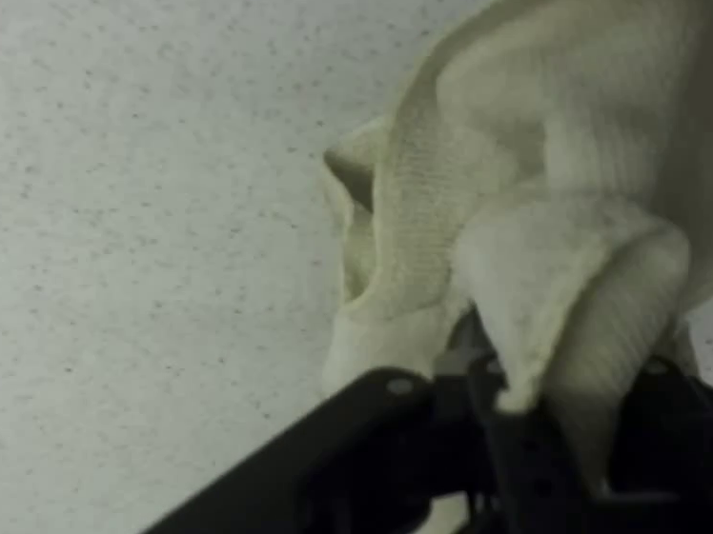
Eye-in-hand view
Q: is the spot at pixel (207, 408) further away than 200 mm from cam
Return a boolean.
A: True
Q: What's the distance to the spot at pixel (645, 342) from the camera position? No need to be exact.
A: Around 124 mm
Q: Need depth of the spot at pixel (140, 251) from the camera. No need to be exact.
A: Around 239 mm
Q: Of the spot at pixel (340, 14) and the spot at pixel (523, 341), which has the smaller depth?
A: The spot at pixel (523, 341)
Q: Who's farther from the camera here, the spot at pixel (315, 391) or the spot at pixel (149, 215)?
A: The spot at pixel (315, 391)
